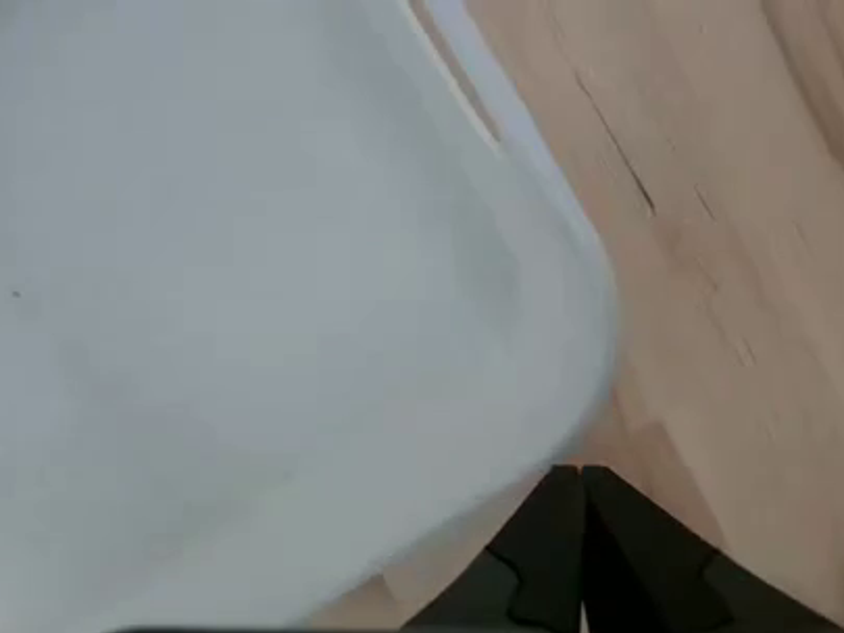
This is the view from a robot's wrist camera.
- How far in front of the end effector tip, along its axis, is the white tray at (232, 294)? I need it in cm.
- 6.7cm
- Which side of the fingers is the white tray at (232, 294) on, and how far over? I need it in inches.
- left by 3.2in
